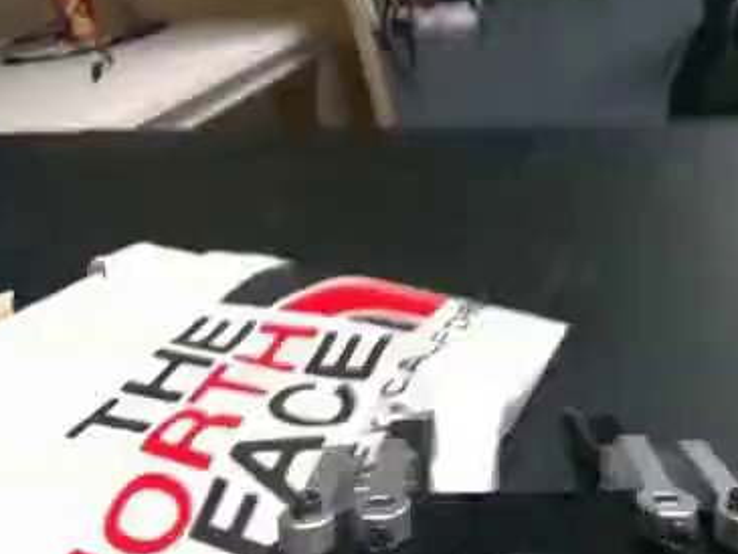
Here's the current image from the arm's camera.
**Compute the depth of the point at (65, 57) in camera coordinates. Measure in mm.**
Approximately 1332 mm.

**Compute the depth of the point at (682, 104) in camera coordinates. Measure in mm.**
Approximately 1465 mm.

**Compute the depth of the point at (678, 389) in camera coordinates. Measure in mm.**
Approximately 257 mm.

**Compute the depth of the point at (635, 334) in camera coordinates. Measure in mm.**
Approximately 291 mm.

**Compute the depth of the point at (59, 330) in camera coordinates. Measure in mm.**
Approximately 360 mm.

**Compute the depth of the point at (464, 302) in camera coordinates. Measure in mm.**
Approximately 318 mm.

